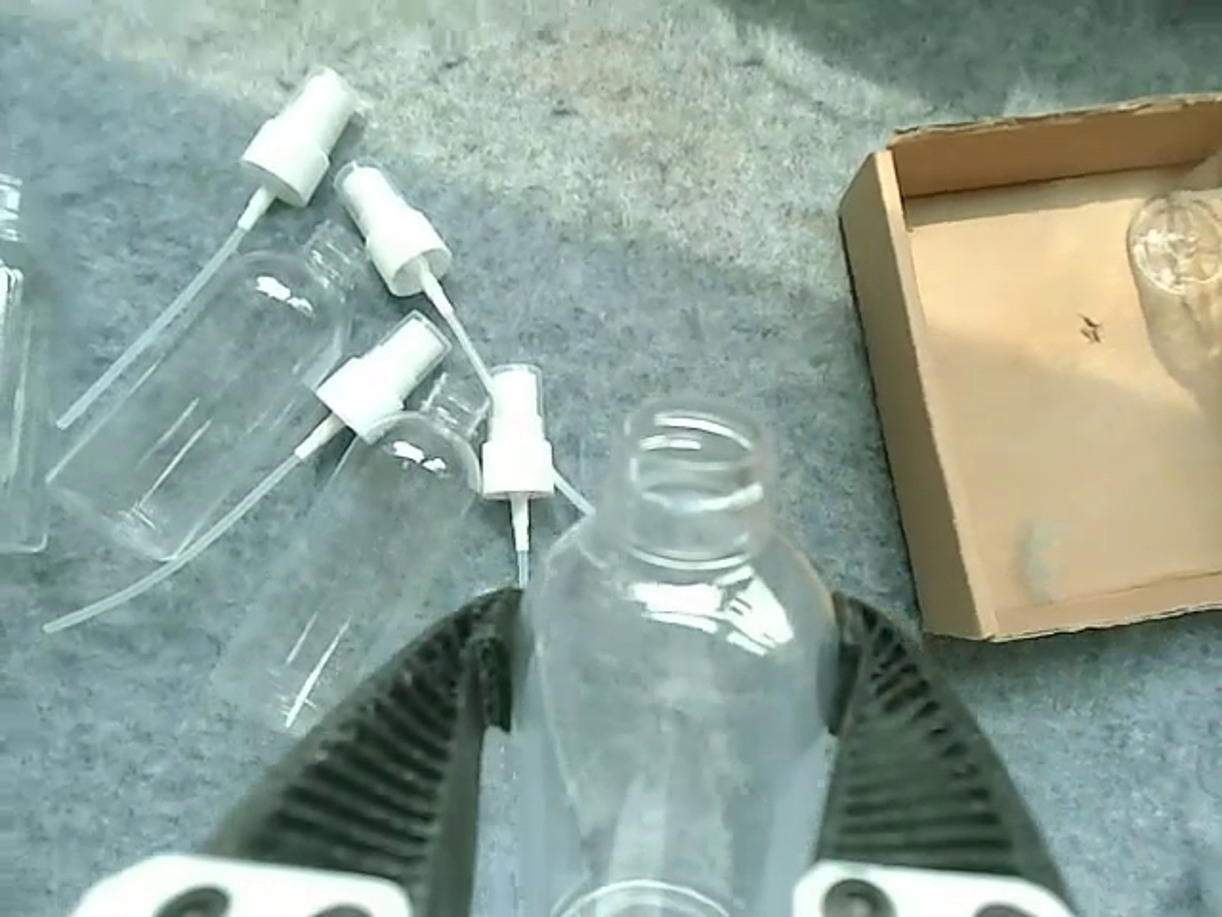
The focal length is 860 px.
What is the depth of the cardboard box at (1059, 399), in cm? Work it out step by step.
Actual size ≈ 15.9 cm
Opposite edges: (1025, 119), (1088, 629)
Size in pixels = √((1088 - 1025)² + (629 - 119)²) = 514 px
Depth = focal length × actual size / size in pixels = 860 × 15.9 / 514 = 26.6 cm
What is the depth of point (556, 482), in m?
0.28
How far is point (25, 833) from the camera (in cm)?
25.9
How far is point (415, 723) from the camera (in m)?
0.10
